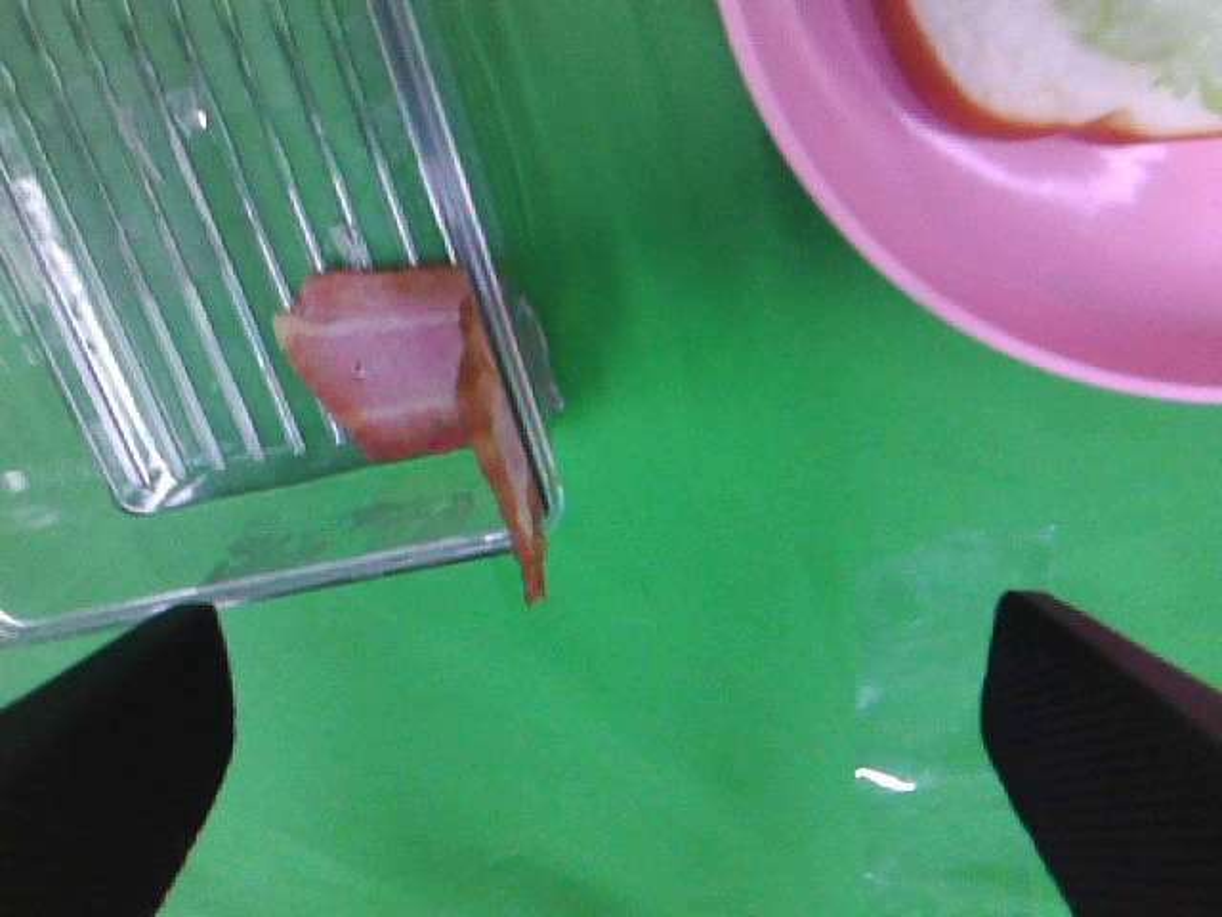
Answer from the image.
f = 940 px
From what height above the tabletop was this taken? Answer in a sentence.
It's 0.217 meters up.
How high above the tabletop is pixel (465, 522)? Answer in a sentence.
It's 0.040 meters up.
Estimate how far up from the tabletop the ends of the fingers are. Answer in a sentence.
The drop is 0.115 meters.
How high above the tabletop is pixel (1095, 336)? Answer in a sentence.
Its height is 0.026 meters.
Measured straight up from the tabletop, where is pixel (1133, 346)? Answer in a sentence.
It's 0.026 meters up.
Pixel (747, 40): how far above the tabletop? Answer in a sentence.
It's 0.034 meters up.
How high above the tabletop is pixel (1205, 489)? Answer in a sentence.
Its height is 0.000 meters.
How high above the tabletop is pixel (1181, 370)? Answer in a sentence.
Its height is 0.030 meters.
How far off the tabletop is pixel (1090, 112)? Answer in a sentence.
It's 0.023 meters up.
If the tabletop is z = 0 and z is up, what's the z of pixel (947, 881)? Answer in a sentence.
Its height is 0.000 meters.
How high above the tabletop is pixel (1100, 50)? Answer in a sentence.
It's 0.026 meters up.
